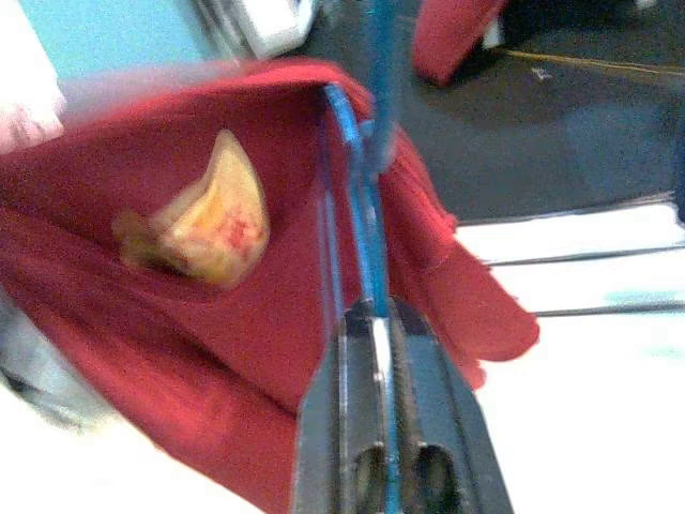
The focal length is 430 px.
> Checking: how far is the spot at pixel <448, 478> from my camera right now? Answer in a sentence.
The distance from the camera to the spot at pixel <448, 478> is 6.5 centimeters.
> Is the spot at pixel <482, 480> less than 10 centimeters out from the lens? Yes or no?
Yes
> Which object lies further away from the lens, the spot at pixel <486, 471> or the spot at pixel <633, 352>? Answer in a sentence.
Of the spot at pixel <486, 471> and the spot at pixel <633, 352>, the camera is farther from the spot at pixel <633, 352>.
